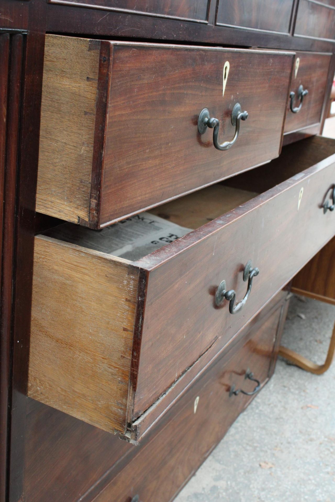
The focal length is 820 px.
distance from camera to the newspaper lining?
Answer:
1265 mm, roughly.
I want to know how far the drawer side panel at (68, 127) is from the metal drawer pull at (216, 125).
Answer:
My estimate is 261 mm.
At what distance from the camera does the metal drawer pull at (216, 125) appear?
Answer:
I'd estimate 1077 mm.
